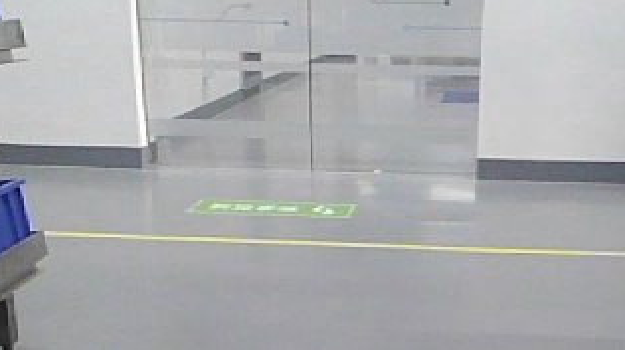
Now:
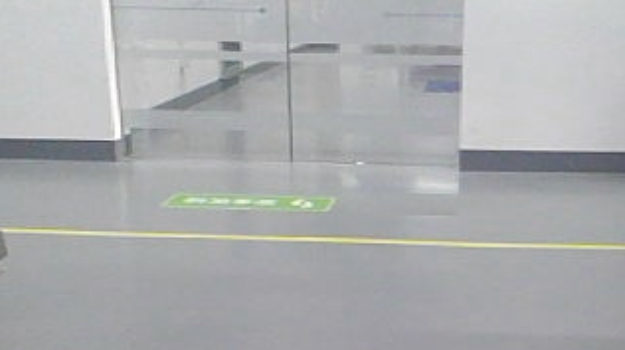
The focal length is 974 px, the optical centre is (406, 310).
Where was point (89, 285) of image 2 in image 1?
[120, 286]
